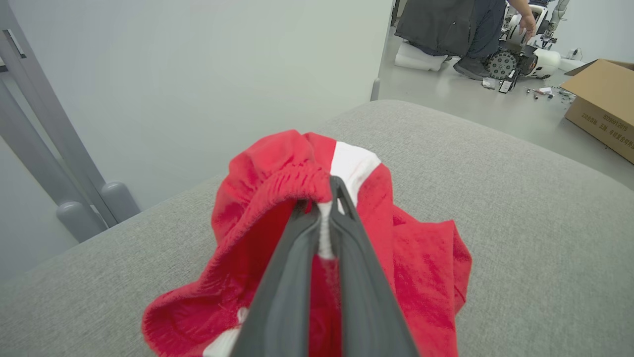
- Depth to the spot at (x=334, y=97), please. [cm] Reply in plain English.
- The depth of the spot at (x=334, y=97) is 82.3cm.
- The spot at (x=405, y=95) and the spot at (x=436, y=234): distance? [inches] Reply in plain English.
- The Euclidean distance from the spot at (x=405, y=95) to the spot at (x=436, y=234) measures 67.3in.
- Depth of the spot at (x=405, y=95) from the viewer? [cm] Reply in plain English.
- Relative to the camera, the spot at (x=405, y=95) sits at a depth of 167.3cm.
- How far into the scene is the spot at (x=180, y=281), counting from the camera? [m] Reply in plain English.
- The distance between the lens and the spot at (x=180, y=281) is 0.175m.
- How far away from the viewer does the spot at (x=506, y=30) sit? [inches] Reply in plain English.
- The estimated depth of the spot at (x=506, y=30) from the camera is 69.7in.
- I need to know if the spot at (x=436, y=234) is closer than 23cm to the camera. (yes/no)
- yes
